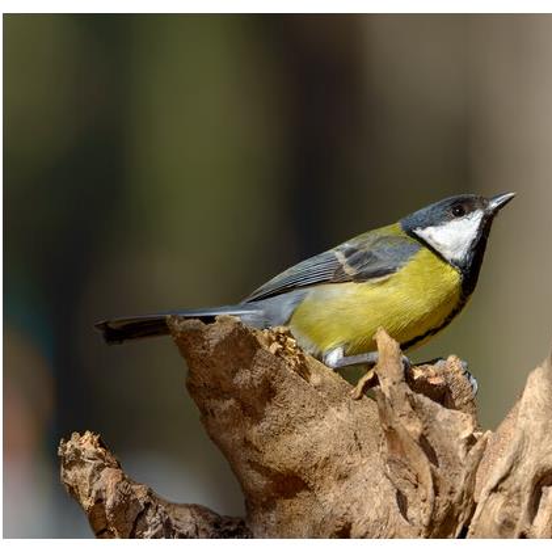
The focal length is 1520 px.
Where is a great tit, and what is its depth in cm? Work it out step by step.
Location: (363, 287)
Edges: (112, 342), (513, 197)
Size in the image = √((513 - 112)² + (342 - 197)²) = 426 px
Real size ≈ 13.3 cm
Depth = focal length × real size / size in the image = 1520 × 13.3 / 426 = 47.5 cm
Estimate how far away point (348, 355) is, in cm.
45.7
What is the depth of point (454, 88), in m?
0.483
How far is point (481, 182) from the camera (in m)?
0.511
